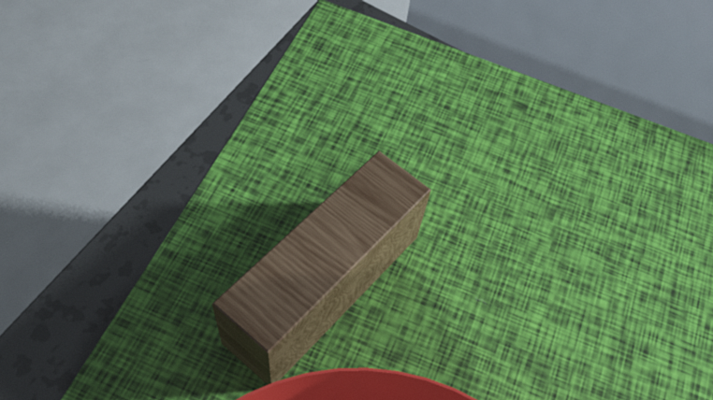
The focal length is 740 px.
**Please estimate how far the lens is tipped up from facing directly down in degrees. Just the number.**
32

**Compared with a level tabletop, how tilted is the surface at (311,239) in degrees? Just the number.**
0

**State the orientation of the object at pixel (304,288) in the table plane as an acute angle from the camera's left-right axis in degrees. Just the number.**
49

